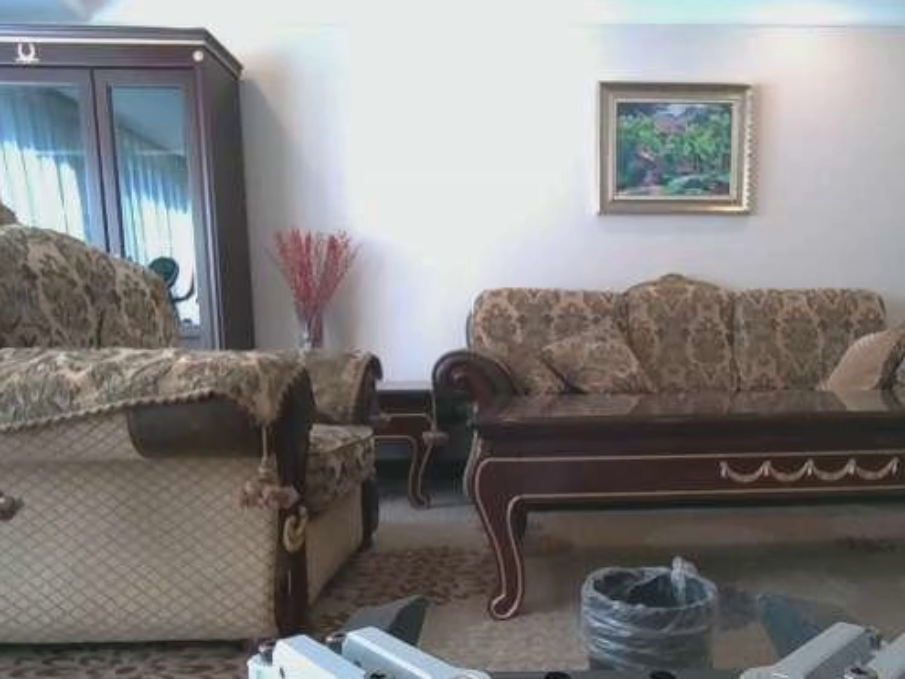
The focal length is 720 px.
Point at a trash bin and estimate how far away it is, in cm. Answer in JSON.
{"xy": [649, 615], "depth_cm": 112.8}
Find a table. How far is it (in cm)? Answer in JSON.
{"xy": [794, 469], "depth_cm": 179.0}
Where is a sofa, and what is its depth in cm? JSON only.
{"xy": [682, 343], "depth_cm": 349.1}
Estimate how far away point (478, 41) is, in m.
3.57
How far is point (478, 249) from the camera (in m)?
3.71
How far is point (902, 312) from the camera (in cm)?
375.7
